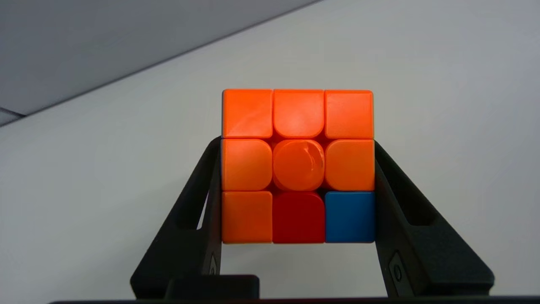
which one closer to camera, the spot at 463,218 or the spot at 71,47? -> spot at 71,47
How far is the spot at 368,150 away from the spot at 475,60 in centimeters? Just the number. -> 23.6
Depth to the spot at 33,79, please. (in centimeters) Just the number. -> 19.3
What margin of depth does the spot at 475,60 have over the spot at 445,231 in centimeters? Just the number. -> 17.7
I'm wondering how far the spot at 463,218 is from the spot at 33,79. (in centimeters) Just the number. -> 35.1
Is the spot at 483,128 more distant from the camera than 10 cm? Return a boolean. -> true
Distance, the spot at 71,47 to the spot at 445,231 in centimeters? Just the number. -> 23.4
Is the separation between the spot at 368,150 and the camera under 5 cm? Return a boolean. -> false
